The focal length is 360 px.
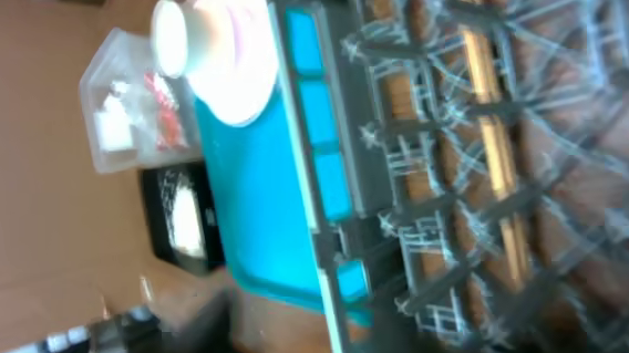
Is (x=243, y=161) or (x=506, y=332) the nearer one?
(x=506, y=332)

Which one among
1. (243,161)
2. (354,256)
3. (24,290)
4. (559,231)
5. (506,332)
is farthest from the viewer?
(24,290)

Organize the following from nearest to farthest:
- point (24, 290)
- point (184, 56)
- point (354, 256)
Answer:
point (354, 256), point (184, 56), point (24, 290)

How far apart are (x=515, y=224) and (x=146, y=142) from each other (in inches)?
25.04

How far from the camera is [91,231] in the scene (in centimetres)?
89.9

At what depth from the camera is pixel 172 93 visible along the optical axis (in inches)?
22.44

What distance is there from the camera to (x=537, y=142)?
22.3cm

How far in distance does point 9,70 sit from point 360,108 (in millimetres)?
924

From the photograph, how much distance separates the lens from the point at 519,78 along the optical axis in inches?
8.69

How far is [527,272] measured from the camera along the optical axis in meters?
0.223

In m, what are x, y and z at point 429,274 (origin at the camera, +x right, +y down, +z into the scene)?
(0.094, 0.081, 0.299)

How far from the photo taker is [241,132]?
47.3 cm

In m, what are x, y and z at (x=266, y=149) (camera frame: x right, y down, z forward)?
(-0.059, -0.033, 0.439)

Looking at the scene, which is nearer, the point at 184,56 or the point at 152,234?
the point at 184,56

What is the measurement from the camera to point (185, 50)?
35.1 cm

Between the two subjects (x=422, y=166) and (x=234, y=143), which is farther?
(x=234, y=143)

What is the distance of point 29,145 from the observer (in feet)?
2.682

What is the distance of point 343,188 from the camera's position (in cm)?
35.4

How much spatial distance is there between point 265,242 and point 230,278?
5.71 inches

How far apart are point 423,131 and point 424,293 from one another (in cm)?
10.4

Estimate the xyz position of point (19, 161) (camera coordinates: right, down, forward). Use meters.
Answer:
(-0.691, -0.036, 0.806)

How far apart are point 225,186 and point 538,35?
1.391 feet

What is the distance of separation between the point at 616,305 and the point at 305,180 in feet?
0.634
